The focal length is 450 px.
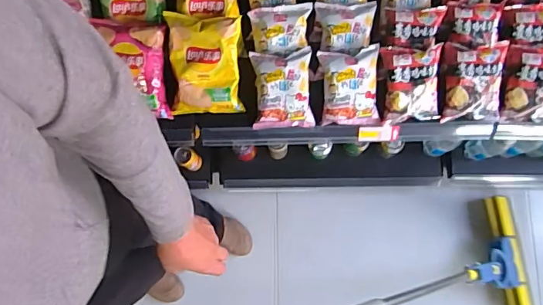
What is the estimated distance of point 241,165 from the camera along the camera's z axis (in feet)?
4.427

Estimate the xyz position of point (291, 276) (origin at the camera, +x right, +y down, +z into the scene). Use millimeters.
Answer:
(59, 370, 1357)

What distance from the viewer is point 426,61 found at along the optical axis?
94.9cm

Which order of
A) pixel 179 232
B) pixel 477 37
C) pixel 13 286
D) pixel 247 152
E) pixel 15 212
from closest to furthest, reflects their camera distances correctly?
pixel 15 212, pixel 13 286, pixel 179 232, pixel 477 37, pixel 247 152

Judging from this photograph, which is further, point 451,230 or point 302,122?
point 451,230

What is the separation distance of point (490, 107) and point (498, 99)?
22mm

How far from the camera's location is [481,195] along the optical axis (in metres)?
1.314

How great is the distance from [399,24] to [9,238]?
87.7cm

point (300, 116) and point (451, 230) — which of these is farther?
point (451, 230)

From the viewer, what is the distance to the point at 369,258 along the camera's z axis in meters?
1.329

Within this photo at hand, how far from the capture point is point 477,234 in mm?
1285

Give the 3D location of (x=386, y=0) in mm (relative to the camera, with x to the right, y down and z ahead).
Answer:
(254, -336, 993)

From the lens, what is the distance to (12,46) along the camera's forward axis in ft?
0.878

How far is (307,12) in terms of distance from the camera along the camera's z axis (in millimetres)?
967

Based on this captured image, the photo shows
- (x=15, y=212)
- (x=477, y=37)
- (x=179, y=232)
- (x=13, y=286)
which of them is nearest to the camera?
(x=15, y=212)

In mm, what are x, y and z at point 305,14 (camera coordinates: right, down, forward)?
(72, -295, 962)

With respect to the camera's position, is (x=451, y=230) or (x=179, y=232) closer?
(x=179, y=232)

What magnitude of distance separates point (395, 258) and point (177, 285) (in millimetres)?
637

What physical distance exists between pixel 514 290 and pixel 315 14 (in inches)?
37.07

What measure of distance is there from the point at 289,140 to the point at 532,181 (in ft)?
2.547

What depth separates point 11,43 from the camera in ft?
0.875

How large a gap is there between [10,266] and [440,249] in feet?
3.996

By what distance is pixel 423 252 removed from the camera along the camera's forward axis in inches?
51.26
